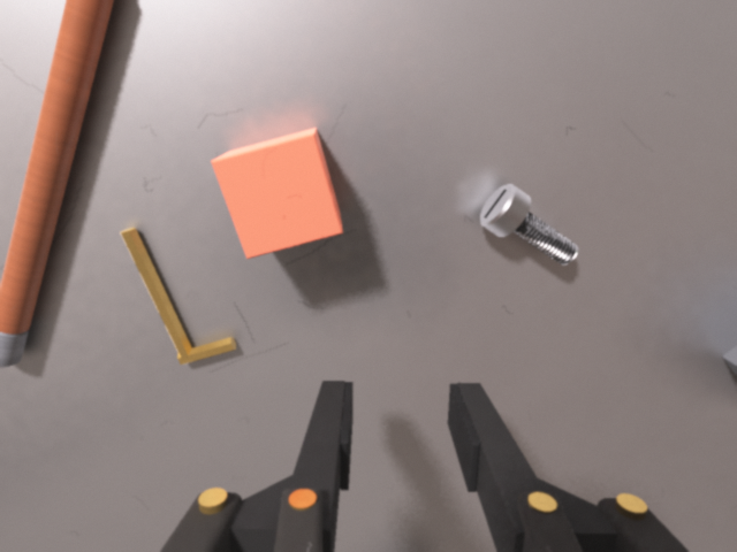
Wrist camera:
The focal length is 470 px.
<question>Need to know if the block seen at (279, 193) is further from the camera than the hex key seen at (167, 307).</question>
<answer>nope</answer>
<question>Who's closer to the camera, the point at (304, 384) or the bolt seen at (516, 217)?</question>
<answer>bolt seen at (516, 217)</answer>
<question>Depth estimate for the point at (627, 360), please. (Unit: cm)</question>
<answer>17.8</answer>
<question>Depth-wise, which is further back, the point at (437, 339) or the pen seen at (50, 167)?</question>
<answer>point at (437, 339)</answer>
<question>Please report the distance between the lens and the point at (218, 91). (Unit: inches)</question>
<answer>5.2</answer>
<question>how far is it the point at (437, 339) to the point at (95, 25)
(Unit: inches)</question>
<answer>5.3</answer>
